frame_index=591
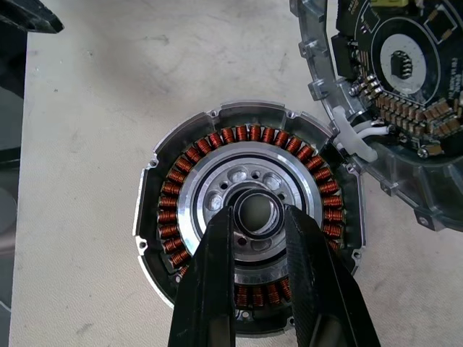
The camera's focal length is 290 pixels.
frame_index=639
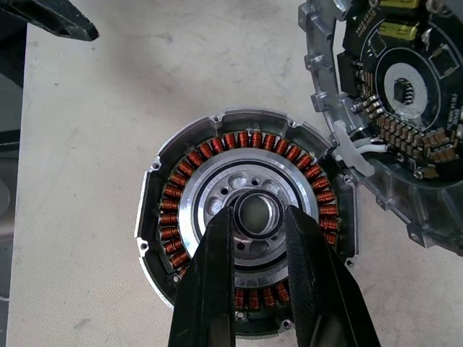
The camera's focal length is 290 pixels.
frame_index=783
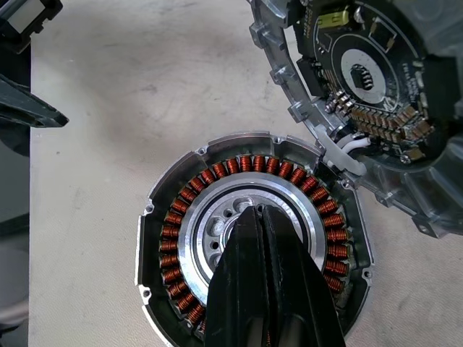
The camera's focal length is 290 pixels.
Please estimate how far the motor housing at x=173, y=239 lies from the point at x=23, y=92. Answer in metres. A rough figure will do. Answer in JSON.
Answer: {"estimate_m": 0.07}
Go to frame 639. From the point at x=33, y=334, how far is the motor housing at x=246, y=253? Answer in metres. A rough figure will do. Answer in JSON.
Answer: {"estimate_m": 0.09}
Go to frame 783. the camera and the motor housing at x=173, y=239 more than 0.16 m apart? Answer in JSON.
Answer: {"estimate": false}
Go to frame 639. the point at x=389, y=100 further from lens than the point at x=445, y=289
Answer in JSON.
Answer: {"estimate": false}
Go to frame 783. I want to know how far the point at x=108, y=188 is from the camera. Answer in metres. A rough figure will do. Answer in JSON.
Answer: {"estimate_m": 0.15}
